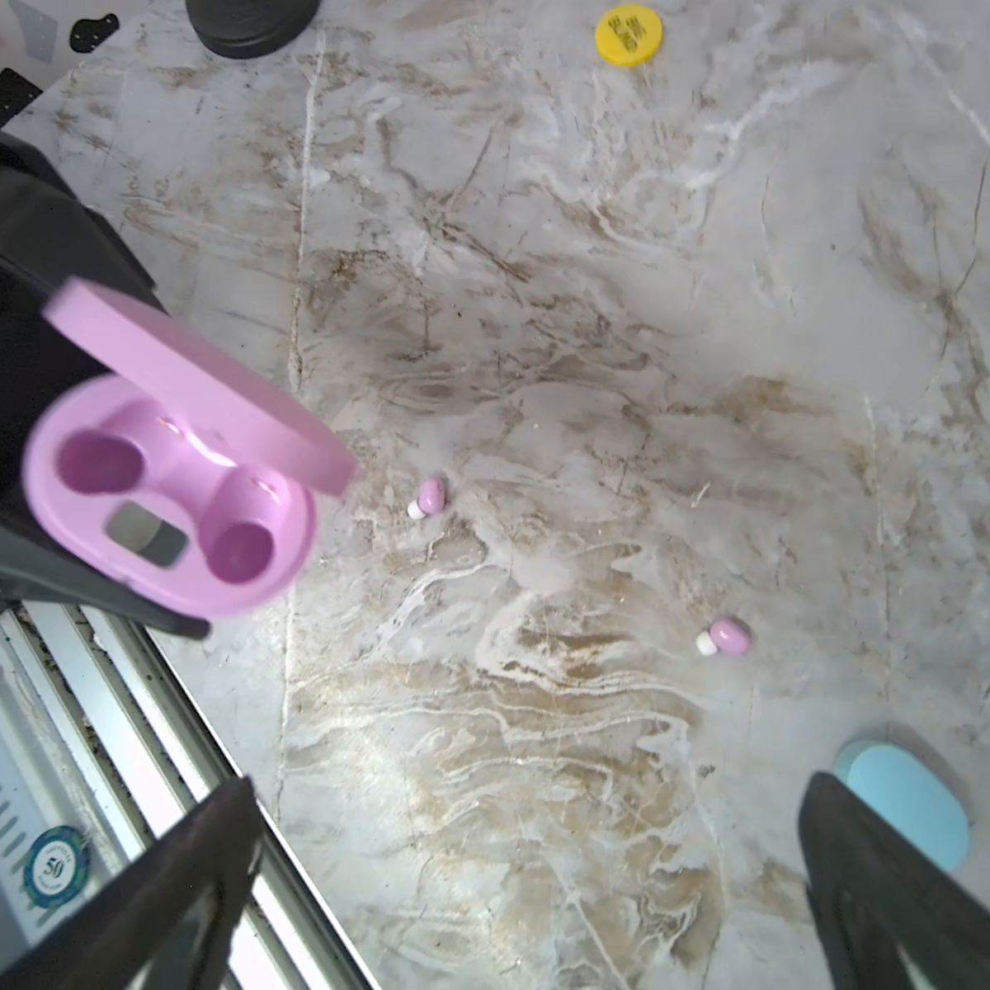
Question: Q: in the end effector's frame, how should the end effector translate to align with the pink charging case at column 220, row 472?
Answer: Left 6.7 centimeters; up 3.6 centimeters.

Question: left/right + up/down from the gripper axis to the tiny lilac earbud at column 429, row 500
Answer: Left 5.9 centimeters; down 7.2 centimeters.

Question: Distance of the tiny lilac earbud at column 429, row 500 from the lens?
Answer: 34.3 centimeters.

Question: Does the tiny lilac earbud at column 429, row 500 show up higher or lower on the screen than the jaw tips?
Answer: Higher.

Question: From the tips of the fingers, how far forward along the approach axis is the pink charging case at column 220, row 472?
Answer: 4.9 centimeters.

